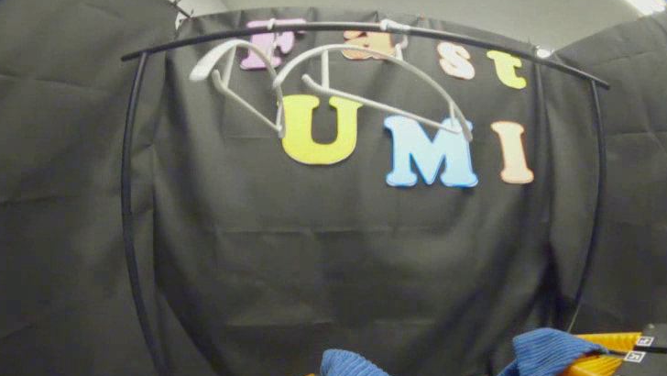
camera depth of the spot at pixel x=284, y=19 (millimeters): 1198
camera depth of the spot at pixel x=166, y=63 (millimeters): 1074
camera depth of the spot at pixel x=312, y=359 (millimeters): 939
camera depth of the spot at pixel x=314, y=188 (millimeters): 1037
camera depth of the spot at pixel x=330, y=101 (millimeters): 1090
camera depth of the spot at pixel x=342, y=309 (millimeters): 974
